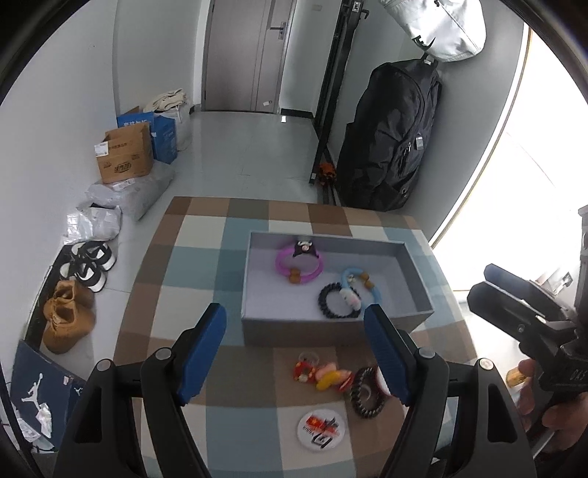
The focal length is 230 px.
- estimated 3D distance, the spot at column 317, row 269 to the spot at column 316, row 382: 0.124 metres
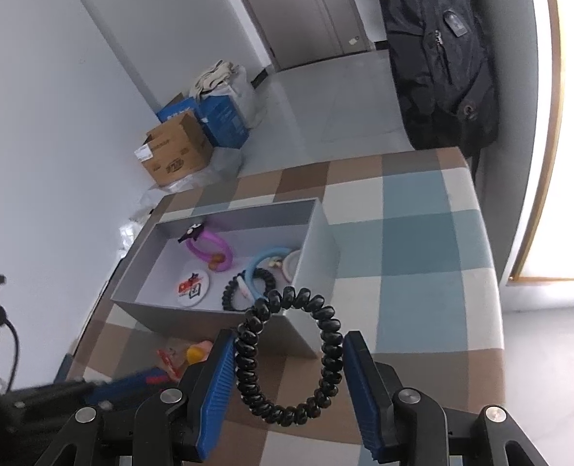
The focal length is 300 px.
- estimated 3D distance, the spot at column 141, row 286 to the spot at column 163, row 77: 1.507 metres
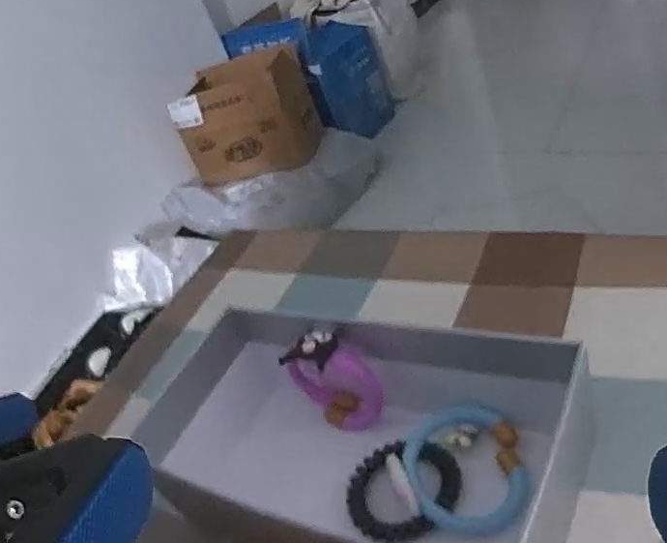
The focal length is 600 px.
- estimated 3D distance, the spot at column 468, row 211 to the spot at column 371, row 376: 0.920 metres
